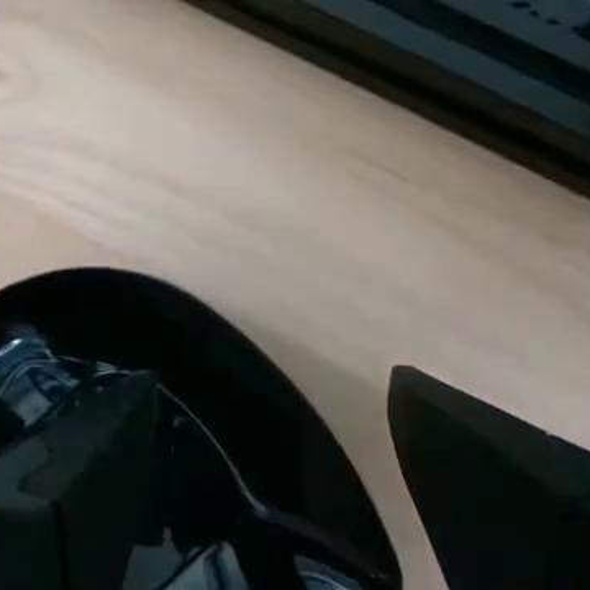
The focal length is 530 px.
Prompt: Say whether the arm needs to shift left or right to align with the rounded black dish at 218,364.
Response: Left

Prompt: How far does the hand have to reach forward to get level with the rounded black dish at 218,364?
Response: 1.0 cm

